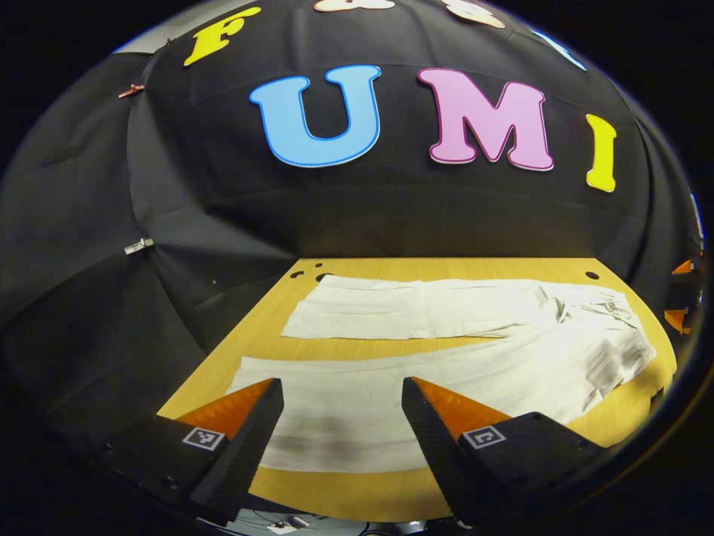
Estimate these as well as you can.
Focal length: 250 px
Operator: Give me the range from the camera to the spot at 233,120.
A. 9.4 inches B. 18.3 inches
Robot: B
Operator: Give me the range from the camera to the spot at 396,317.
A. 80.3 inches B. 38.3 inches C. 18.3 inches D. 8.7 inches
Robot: C
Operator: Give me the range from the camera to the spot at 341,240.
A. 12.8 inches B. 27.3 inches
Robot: B
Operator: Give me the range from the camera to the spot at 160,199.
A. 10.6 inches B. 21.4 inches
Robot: B
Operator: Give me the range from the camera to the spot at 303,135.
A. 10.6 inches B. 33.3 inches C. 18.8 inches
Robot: C
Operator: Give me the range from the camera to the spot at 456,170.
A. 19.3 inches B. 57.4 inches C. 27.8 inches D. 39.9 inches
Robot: A
